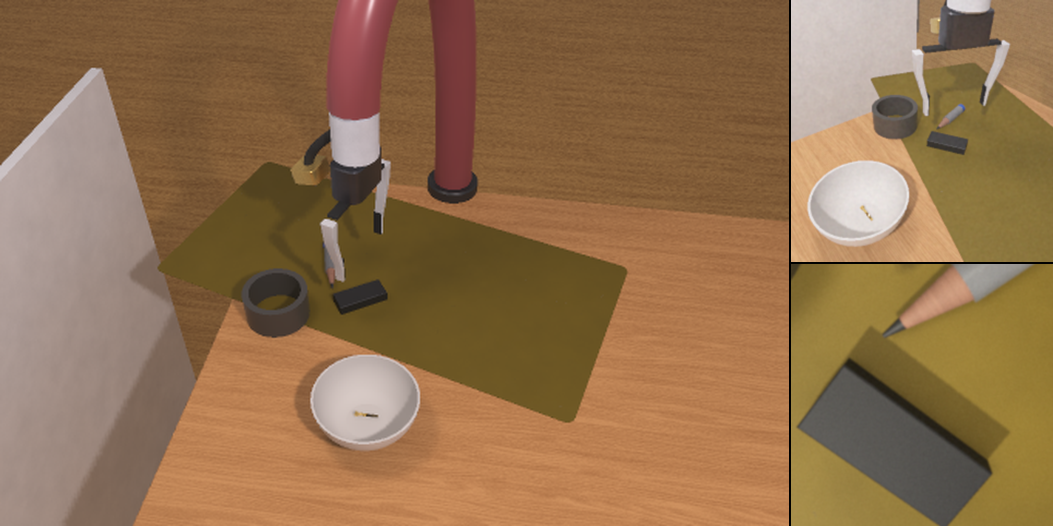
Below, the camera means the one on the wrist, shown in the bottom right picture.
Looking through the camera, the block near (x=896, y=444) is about 19 cm away.
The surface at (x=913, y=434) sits 19 cm from the camera.
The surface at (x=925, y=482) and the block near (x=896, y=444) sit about 2 cm from each other.
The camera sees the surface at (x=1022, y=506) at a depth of 22 cm.
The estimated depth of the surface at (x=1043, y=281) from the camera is 19 cm.
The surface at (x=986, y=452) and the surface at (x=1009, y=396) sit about 3 cm from each other.
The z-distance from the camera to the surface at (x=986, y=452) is 21 cm.
